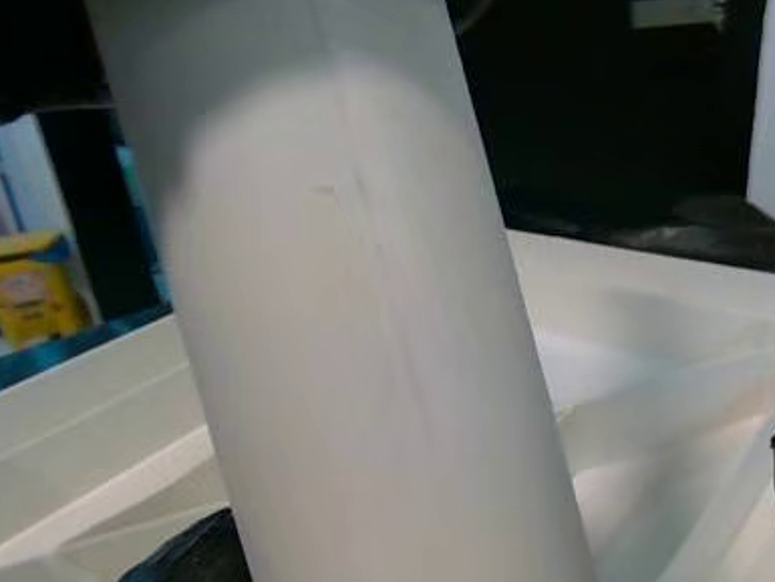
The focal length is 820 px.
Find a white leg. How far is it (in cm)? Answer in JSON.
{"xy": [290, 91], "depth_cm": 6.5}
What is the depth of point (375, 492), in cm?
6.9
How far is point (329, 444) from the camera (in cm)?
6.9
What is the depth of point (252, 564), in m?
0.08
